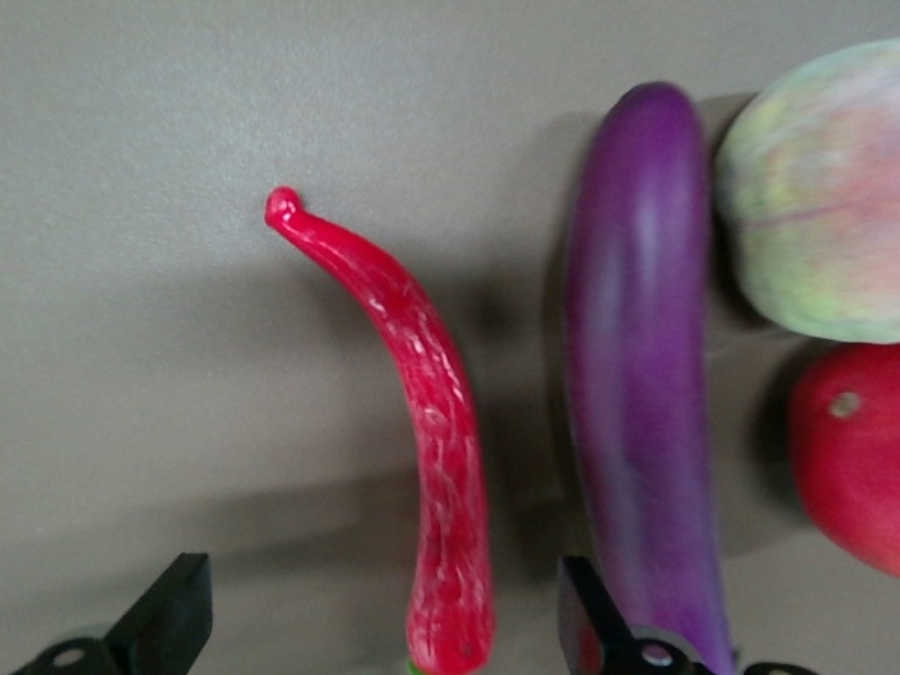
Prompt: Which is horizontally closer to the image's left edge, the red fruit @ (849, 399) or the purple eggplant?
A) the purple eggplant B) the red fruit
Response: A)

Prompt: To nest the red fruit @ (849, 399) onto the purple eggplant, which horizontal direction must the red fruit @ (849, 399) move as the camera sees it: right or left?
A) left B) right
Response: A)

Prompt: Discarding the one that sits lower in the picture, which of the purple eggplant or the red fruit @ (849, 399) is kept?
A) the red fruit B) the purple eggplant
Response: B)

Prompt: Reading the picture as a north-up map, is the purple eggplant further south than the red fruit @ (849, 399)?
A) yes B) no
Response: B)

